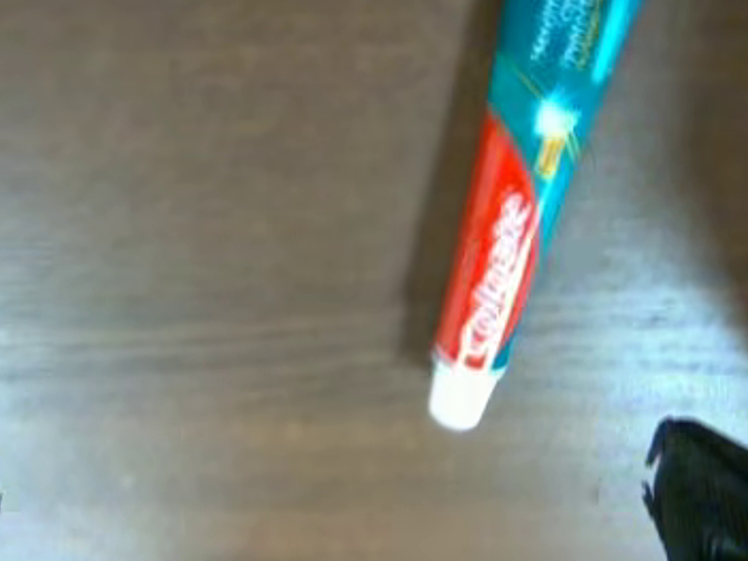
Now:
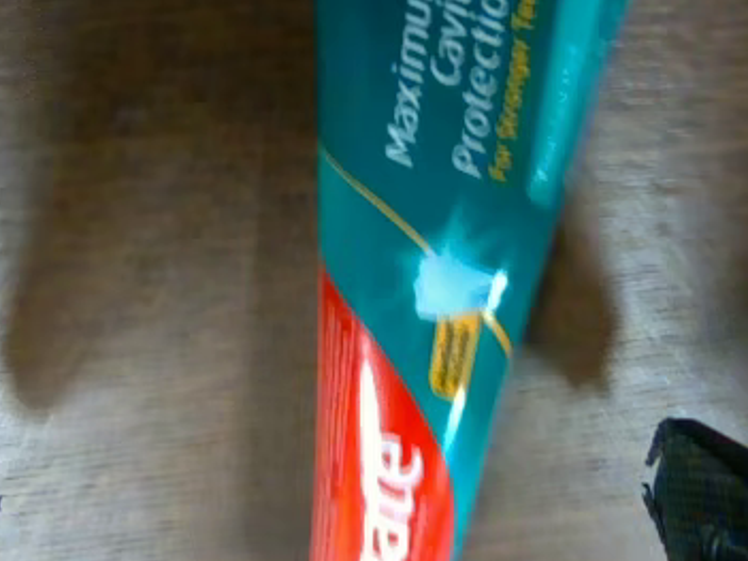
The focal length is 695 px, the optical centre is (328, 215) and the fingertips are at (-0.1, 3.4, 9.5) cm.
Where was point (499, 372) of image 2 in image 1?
[568, 168]
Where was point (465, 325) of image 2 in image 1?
[557, 140]
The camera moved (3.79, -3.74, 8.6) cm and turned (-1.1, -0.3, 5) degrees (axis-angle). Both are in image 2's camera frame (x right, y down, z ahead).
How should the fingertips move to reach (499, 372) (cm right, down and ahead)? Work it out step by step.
Same point in image 1: (568, 168)
Lens distortion: small
Without the rotation = (568, 168) rotated by (1.1, 0.3, -5) degrees = (567, 134)
Parallax in y = 134 − 372 = -238 px
Pixels from centre = 134 − 215 = -81 px
Depth = (focal length × move down − pixels from centre × move ahead) ÷ parallax = (695 × (-3.74) − (-81) × 8.6) ÷ (-238) = (-2599.3 − (-696.6)) ÷ (-238) = -1902.7 ÷ (-238) = 8.0 cm
Right of the camera = (x − centre x) × depth ÷ focal length = (499 − 328) × 8.0 ÷ 695 = 2.0 cm
Down from the camera = (y − centre y) × depth ÷ focal length = (372 − 215) × 8.0 ÷ 695 = 1.8 cm
Offset = (right, down, depth) − fingertips = (2.0, 1.8, 8.0) − (-0.1, 3.4, 9.5) = (2.1, -1.6, -1.5) cm
Is that point where the fingertips would close? no
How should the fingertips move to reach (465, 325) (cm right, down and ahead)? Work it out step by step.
Same point in image 1: (557, 140)
Lens distortion: small
Without the rotation = (557, 140) rotated by (1.1, 0.3, -5) degrees = (554, 106)
Parallax in y = 106 − 325 = -219 px
Pixels from centre = 106 − 215 = -109 px
Depth = (focal length × move down − pixels from centre × move ahead) ÷ parallax = (695 × (-3.74) − (-109) × 8.6) ÷ (-219) = (-2599.3 − (-937.4)) ÷ (-219) = -1661.9 ÷ (-219) = 7.6 cm
Right of the camera = (x − centre x) × depth ÷ focal length = (465 − 328) × 7.6 ÷ 695 = 1.5 cm
Down from the camera = (y − centre y) × depth ÷ focal length = (325 − 215) × 7.6 ÷ 695 = 1.2 cm
Offset = (right, down, depth) − fingertips = (1.5, 1.2, 7.6) − (-0.1, 3.4, 9.5) = (1.6, -2.2, -1.9) cm
Is that point where the fingertips would close? no
